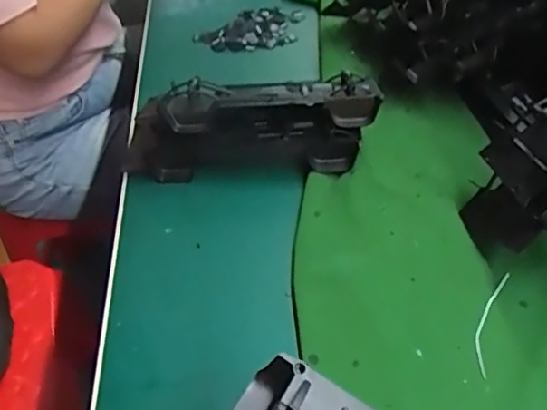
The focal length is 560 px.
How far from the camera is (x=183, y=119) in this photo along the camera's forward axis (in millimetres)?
443

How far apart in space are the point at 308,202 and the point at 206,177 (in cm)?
8.8

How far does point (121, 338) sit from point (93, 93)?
0.495m

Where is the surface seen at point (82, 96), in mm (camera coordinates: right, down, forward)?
(-255, -145, 752)

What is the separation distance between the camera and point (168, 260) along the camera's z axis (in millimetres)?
403

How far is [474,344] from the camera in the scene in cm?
34.1

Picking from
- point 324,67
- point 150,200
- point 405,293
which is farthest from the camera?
point 324,67

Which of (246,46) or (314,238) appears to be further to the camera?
(246,46)

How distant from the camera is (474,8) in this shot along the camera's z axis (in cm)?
51.5

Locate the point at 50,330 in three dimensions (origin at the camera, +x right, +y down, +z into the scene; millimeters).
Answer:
(-283, 159, 714)

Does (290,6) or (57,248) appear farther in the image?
(57,248)

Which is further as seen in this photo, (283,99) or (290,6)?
(290,6)

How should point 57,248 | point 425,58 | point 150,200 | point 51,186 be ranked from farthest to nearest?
1. point 57,248
2. point 51,186
3. point 425,58
4. point 150,200

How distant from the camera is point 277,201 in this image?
16.65 inches

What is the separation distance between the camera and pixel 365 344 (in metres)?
0.346

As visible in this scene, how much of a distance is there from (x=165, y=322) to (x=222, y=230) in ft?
0.256

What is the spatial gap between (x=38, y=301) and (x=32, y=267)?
72mm

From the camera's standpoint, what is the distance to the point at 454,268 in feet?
1.252

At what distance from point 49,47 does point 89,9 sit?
6.7 centimetres

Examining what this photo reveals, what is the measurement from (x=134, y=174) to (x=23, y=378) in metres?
0.363

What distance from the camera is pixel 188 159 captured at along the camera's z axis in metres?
0.451

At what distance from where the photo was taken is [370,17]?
1.853ft

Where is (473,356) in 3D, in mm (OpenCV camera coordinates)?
(119, 90, 336)
